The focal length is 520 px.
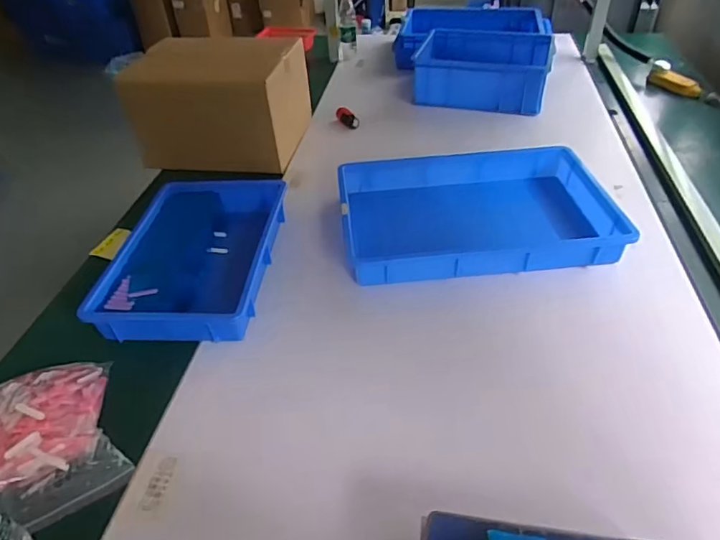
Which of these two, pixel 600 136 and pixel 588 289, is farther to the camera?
pixel 600 136

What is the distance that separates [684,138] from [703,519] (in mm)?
1396

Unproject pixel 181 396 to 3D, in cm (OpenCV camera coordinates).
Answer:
(-28.8, 20.3, 83.6)

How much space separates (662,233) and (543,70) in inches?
24.88

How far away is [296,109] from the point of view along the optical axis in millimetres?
1474

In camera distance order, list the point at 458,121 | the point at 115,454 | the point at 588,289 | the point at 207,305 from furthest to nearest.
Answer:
the point at 458,121, the point at 588,289, the point at 207,305, the point at 115,454

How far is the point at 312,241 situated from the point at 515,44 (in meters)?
1.143

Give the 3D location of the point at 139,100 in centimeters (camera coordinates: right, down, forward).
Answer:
(-54.3, -41.8, 127.8)

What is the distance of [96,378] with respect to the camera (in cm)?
85.3

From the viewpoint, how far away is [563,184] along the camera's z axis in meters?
1.264

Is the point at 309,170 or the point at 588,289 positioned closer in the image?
the point at 588,289

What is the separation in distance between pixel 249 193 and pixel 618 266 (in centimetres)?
81.9

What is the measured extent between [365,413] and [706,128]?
143.9 cm

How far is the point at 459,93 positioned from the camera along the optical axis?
161.4cm

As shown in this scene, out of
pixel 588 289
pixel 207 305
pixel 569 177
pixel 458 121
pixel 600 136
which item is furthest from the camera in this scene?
pixel 458 121

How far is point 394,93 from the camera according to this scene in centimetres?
174.2

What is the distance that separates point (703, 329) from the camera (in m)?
0.941

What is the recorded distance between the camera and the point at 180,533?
70.9 centimetres

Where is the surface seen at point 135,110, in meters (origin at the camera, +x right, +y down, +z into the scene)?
(-0.562, -0.398, 1.300)

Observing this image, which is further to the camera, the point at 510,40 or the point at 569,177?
the point at 510,40

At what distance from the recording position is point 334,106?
5.343 feet

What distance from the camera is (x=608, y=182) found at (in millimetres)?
1308

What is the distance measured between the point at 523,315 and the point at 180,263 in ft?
2.326
